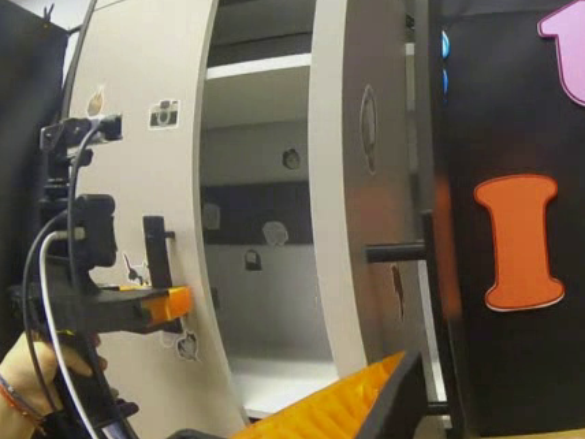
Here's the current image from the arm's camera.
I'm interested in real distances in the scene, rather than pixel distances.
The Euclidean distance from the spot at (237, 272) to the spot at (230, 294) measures 24 millimeters.
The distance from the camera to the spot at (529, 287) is 332 millimeters.
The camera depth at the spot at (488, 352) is 351 millimeters.
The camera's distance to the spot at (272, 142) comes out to 349 millimeters.
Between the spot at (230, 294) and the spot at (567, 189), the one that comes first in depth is the spot at (567, 189).
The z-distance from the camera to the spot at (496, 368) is 349 millimeters.
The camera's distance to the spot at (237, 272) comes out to 372 millimeters.
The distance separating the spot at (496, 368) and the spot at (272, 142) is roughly 293 millimeters.
